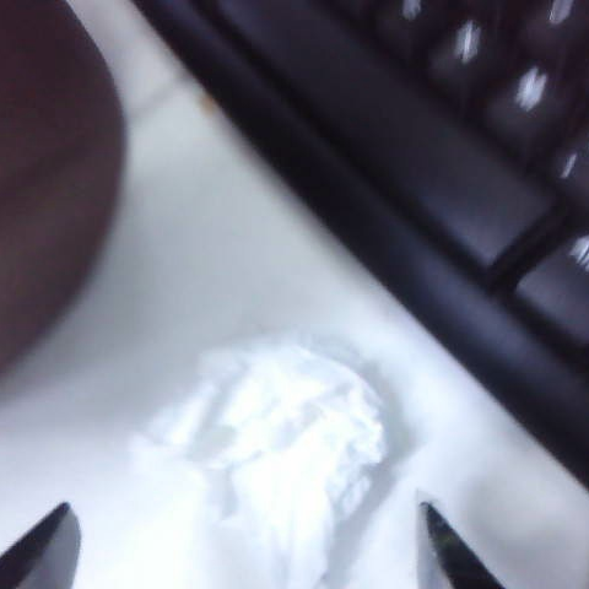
I need to center on the keyboard @ (488, 146). Shift left or right?
Right.
Given the gripper's current pointing direction, how far ahead of the fingertips is the keyboard @ (488, 146)?
About 0.059 m.
I want to point straight at the keyboard @ (488, 146). In my camera view, up or down?
Up.
